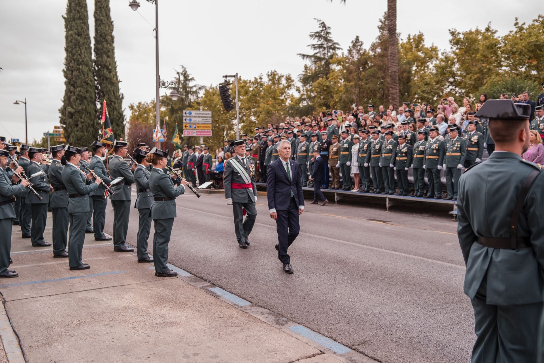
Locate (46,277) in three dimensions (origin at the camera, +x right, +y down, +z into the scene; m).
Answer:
(-3.50, 1.49, 7.48)

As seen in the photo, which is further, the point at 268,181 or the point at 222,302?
the point at 268,181

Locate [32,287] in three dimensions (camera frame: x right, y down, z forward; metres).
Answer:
(-3.41, 1.52, 6.86)

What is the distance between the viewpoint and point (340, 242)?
33.8 ft

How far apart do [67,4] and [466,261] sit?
4974cm

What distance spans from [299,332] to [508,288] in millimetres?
2658

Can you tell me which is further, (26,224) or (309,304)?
(26,224)

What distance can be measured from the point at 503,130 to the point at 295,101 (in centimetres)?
4924

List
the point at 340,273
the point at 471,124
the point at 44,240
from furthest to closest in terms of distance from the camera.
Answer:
1. the point at 471,124
2. the point at 44,240
3. the point at 340,273

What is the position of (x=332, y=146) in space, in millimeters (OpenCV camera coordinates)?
(2294, -1327, 18234)

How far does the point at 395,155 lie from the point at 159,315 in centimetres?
1174

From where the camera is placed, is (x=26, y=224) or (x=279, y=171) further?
(x=26, y=224)

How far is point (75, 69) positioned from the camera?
45.2 metres

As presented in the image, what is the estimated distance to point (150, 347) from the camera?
4.70 m

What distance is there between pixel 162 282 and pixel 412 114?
1453cm

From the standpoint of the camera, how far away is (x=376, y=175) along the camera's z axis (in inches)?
655

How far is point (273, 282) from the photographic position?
7141mm

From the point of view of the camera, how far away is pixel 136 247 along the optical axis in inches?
350

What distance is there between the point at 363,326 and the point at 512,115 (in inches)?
121

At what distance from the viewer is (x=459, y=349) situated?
4656mm

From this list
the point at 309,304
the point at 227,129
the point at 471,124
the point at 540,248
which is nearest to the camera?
the point at 540,248

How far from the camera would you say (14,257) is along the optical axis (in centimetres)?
914

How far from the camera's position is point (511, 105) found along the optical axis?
304cm
